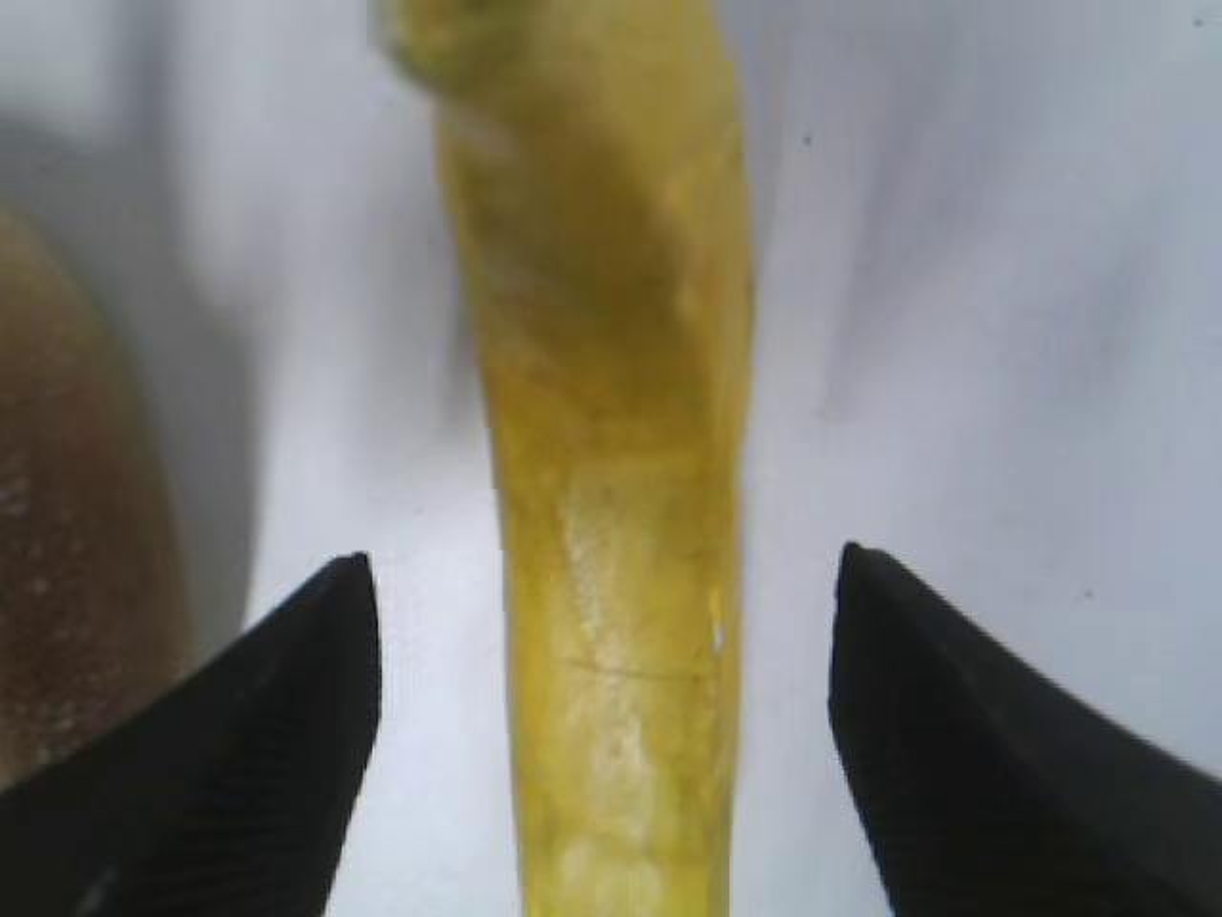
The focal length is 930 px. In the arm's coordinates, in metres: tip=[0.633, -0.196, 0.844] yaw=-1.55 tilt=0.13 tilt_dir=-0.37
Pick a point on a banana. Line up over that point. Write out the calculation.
Banana: pixel (611, 478)
Where the gripper would land: (599, 567)
Error right in the image: about 0.001 m
Error up in the image: about 0.014 m
Image right, in the arm's axes = (cos(yaw), sin(yaw)) = (cos(-1.55), sin(-1.55)) = (0.021, -1.000)
Image up, in the arm's axes = (-sin(yaw), cos(yaw)) = (1.000, 0.021)
Move = error right * image right + error up * image up = 0.001 * (0.021, -1.000) + 0.014 * (1.000, 0.021) = (0.014, -0.001) m
New position = tip + move = (0.633, -0.196) + (0.014, -0.001) = (0.647, -0.197) m
Length of the move = sqrt(0.014^2 + (-0.001)^2) = 0.014 m
Lined up to begin with (within 0.02 m)? 0.014 < 0.02, so yes
